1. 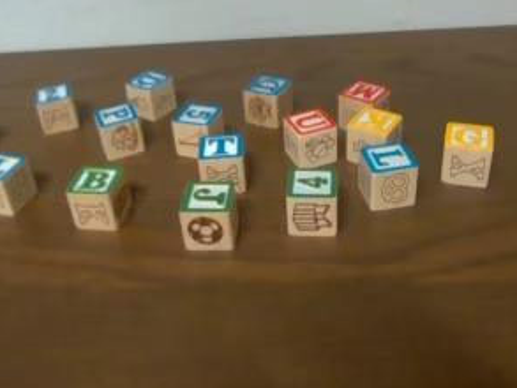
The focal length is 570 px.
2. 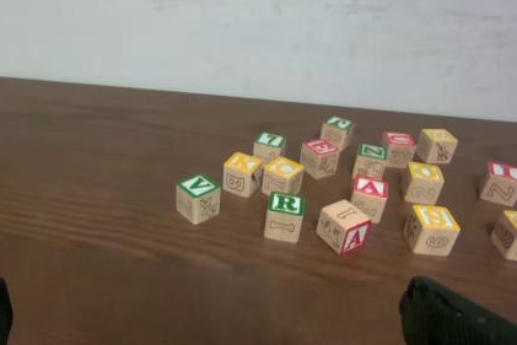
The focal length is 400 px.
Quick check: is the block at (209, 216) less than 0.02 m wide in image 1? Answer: nope
